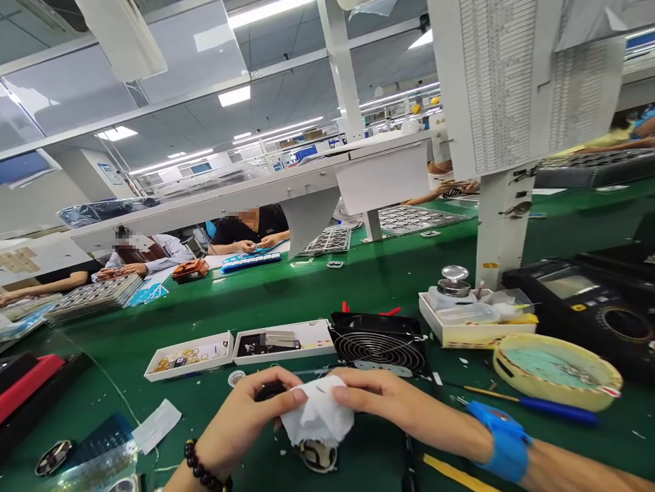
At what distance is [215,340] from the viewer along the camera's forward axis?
41.8cm

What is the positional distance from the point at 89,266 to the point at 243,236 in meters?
1.14

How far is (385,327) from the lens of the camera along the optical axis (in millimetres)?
352

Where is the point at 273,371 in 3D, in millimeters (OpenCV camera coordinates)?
(-69, 213, 265)

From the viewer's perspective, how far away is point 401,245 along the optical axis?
3.025 feet

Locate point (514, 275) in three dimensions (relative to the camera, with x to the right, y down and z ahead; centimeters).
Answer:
(25.9, 5.7, 40.8)

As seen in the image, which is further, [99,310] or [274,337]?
[99,310]

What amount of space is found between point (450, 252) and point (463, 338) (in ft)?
1.79

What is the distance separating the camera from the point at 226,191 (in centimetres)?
29.9

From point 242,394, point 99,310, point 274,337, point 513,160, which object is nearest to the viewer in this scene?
point 242,394

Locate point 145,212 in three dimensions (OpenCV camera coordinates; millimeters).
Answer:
(-281, -71, 268)

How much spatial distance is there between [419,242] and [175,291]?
3.726 feet

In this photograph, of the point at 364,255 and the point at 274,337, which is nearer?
the point at 274,337

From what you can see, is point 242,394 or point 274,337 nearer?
point 242,394

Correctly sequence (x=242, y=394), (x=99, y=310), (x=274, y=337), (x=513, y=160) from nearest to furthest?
(x=242, y=394) < (x=513, y=160) < (x=274, y=337) < (x=99, y=310)

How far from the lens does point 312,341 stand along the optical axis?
438 mm

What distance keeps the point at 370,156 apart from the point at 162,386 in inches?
26.28

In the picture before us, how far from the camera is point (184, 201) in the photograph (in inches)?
11.28

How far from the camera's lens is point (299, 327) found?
457 millimetres

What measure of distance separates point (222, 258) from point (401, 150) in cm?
91.1

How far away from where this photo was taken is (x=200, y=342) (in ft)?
1.35

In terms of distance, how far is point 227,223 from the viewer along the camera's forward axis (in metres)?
1.06

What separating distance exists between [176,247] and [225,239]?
0.36m
